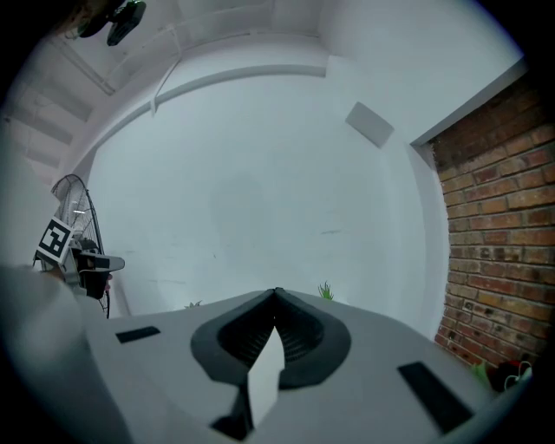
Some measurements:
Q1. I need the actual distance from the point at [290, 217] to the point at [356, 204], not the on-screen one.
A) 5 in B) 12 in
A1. B

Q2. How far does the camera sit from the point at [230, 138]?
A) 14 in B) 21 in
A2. B

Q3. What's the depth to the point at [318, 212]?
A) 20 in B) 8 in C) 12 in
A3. A

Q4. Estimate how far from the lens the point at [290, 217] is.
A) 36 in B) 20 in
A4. B

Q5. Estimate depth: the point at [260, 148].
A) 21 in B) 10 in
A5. A

